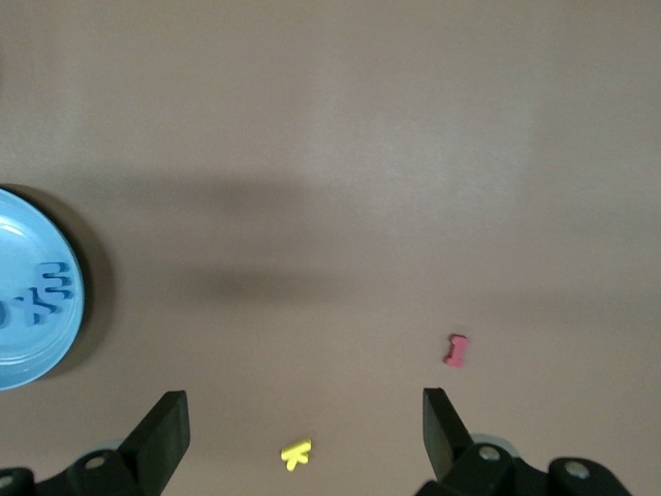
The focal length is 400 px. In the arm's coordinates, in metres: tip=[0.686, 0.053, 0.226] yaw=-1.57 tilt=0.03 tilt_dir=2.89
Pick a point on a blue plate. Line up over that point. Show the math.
Blue plate: pixel (42, 291)
Where the gripper would land: (321, 276)
Gap right in the image ≈ -0.267 m
Gap up in the image ≈ -0.010 m
Image right, in the arm's axes = (cos(yaw), sin(yaw)) = (cos(-1.57), sin(-1.57)) = (0.001, -1.000)
Image up, in the arm's axes = (-sin(yaw), cos(yaw)) = (1.000, 0.001)
Move = gap right × image right + gap up × image up = -0.267 × (0.001, -1.000) + (-0.010) × (1.000, 0.001) = (-0.010, 0.267) m
New position = tip + move = (0.686, 0.053) + (-0.010, 0.267) = (0.676, 0.320) m
Distance to move = √((-0.010)² + 0.267²) = 0.267 m
Lined up before moving (within 0.02 m)? 0.267 ≥ 0.02, so no
